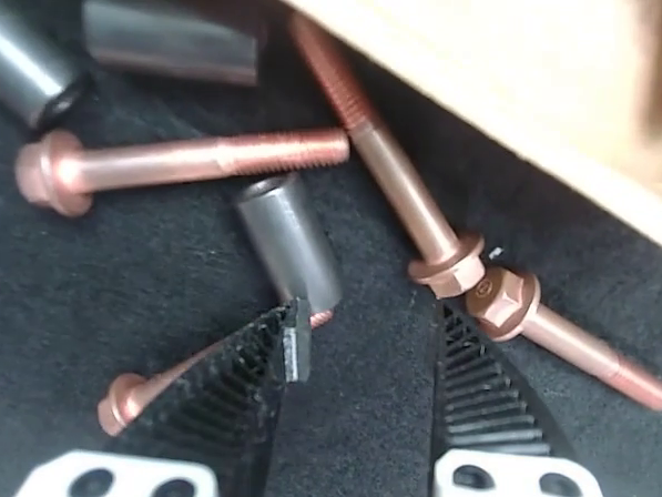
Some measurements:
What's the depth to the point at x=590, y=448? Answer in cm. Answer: about 16.6 centimeters
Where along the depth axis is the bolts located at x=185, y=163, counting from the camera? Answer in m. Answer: about 0.115 meters
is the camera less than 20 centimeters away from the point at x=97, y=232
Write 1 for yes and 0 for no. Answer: 1
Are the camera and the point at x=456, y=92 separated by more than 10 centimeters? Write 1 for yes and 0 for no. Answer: 0
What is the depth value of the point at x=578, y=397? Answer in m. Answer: about 0.156 meters
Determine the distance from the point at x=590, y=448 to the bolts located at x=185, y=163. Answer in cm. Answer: about 15.6 centimeters
